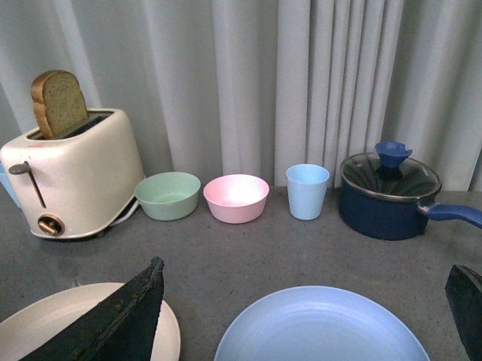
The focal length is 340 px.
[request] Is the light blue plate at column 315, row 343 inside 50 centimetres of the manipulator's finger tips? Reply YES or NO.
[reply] YES
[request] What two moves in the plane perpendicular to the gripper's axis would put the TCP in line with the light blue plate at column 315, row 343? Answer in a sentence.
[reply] To line the gripper up with the light blue plate at column 315, row 343 in its own frame, it should move 3.8 centimetres right and 26.8 centimetres down.
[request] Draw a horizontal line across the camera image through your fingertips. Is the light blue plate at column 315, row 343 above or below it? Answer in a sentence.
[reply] The light blue plate at column 315, row 343 appears below the fingertips in the camera image.
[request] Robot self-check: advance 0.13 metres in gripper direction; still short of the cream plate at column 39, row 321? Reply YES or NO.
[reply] YES
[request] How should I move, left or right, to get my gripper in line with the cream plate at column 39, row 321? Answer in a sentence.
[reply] Relative to my fingers, the cream plate at column 39, row 321 is on my left.
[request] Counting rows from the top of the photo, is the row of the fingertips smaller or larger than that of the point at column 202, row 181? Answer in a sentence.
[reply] The row number is larger for the fingertips.
